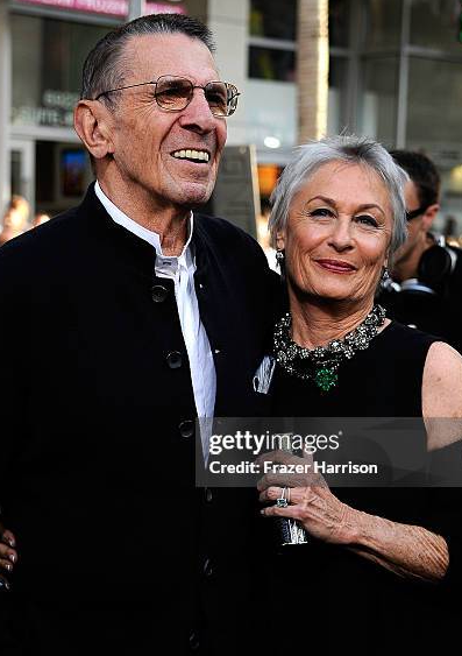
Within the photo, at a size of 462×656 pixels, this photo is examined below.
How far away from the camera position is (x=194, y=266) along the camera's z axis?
9.24ft

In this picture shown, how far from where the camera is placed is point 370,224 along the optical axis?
2832 mm

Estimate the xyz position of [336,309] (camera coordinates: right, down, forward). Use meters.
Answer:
(0.27, -0.05, 2.83)

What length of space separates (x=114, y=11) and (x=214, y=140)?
11510 millimetres

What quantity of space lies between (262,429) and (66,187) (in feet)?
37.2

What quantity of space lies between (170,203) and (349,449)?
741 mm

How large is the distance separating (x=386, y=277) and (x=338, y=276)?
11.1 inches

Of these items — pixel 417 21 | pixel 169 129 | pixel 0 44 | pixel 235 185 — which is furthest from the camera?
pixel 417 21

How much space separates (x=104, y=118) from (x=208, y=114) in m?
0.26

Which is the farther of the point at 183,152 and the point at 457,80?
the point at 457,80

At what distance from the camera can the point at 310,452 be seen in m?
2.64

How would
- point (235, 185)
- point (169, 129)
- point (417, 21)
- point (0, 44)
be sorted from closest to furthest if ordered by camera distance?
point (169, 129)
point (235, 185)
point (0, 44)
point (417, 21)

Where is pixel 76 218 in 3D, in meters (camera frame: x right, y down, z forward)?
(-0.37, -0.26, 2.68)

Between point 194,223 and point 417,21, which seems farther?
point 417,21

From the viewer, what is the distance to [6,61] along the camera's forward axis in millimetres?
13176

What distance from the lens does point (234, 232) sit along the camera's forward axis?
319cm

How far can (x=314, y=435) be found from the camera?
274 cm

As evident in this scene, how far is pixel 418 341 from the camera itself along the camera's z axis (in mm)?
2681

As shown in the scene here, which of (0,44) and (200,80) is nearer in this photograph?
(200,80)

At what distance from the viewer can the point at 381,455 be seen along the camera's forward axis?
269 centimetres

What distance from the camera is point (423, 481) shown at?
8.63ft

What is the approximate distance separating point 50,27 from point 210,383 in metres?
11.6

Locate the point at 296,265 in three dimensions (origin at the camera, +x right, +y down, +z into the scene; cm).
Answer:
(17, -16, 288)
